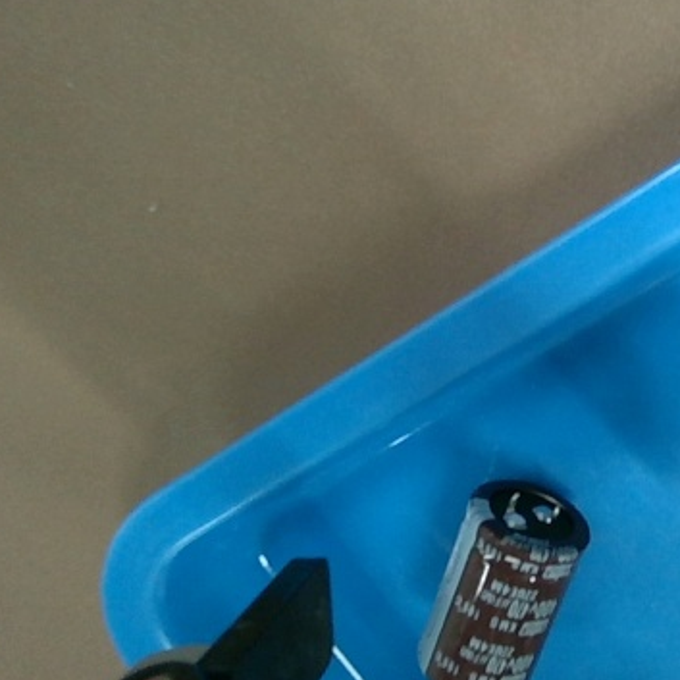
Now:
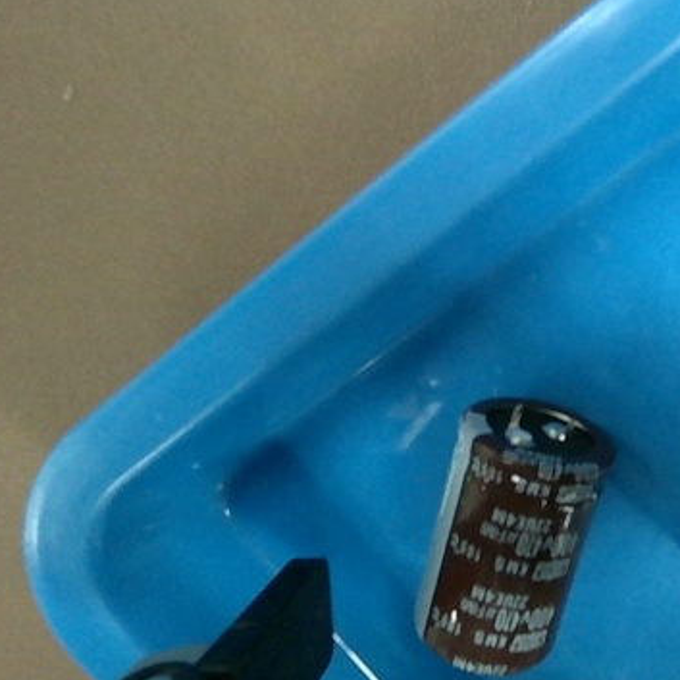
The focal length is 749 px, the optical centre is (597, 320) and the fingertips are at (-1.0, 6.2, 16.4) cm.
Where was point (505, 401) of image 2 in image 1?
[505, 484]
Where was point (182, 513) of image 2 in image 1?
[230, 564]
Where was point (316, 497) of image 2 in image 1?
[339, 548]
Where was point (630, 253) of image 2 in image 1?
[620, 371]
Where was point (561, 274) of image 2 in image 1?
[564, 383]
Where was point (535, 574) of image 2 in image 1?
[521, 631]
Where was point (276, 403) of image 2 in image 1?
[316, 476]
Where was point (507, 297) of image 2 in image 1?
[514, 398]
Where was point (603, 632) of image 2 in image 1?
[570, 671]
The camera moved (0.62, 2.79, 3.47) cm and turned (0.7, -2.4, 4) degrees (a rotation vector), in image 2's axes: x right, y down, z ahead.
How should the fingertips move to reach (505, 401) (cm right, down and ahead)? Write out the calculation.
In image 1: (505, 484)
Lens distortion: small
With the camera's turn undone = (505, 484) rotated by (-0.7, 2.4, -4) degrees = (548, 498)
Disparity in y = 498 − 401 = 97 px
Pixels from centre = 498 − 320 = 178 px
Depth = (focal length × move down − pixels from centre × move ahead) / disparity = (749 × 2.79 − 178 × 3.47) / 97 = (2089.71 − 617.66) / 97 = 1472.05 / 97 = 15.2 cm
Right of the camera = (x − centre x) × depth / focal length = (505 − 597) × 15.2 / 749 = -1.9 cm
Down from the camera = (y − centre y) × depth / focal length = (401 − 320) × 15.2 / 749 = 1.6 cm
From the fingertips = (right, down, depth) − fingertips = (-1.9, 1.6, 15.2) − (-1.0, 6.2, 16.4) = (-0.9, -4.6, -1.2) cm
Between the fingers? no
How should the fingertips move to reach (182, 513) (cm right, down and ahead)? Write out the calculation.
In image 1: (230, 564)
Lens distortion: small
With the camera's turn undone = (230, 564) rotated by (-0.7, 2.4, -4) degrees = (284, 593)
Disparity in x = 284 − 182 = 102 px
Pixels from centre = 284 − 597 = -313 px
Depth = (focal length × move right − pixels from centre × move ahead) / disparity = (749 × 0.62 − (-313) × 3.47) / 102 = (464.38 − (-1086.11)) / 102 = 1550.49 / 102 = 15.2 cm
Right of the camera = (x − centre x) × depth / focal length = (182 − 597) × 15.2 / 749 = -8.4 cm
Down from the camera = (y − centre y) × depth / focal length = (513 − 320) × 15.2 / 749 = 3.9 cm
From the fingertips = (right, down, depth) − fingertips = (-8.4, 3.9, 15.2) − (-1.0, 6.2, 16.4) = (-7.4, -2.3, -1.2) cm
Between the fingers? no
